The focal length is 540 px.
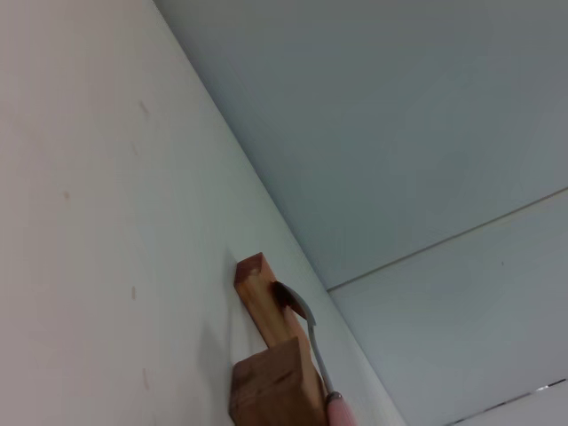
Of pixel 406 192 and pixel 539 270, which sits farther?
pixel 539 270

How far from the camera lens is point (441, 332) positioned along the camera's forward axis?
0.75m

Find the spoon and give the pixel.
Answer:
[315,351]

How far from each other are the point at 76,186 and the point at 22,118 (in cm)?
2.4

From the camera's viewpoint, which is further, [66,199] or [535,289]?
[535,289]

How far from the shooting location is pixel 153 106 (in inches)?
11.40

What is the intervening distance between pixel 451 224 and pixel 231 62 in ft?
1.04

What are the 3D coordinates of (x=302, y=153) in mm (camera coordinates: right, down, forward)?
(24, -61, 537)

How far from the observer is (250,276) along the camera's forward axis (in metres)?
0.27

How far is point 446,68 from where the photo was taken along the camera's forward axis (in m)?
0.51

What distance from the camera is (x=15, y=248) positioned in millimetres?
122

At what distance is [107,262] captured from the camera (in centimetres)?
16.0

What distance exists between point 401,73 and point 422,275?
273 millimetres

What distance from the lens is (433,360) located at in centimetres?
79.1

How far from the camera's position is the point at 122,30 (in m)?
0.30

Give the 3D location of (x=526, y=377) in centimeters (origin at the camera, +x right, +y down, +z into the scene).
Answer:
(39.6, 25.9, 87.0)

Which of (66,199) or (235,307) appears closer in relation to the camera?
(66,199)

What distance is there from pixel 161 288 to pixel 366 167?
39.9 centimetres
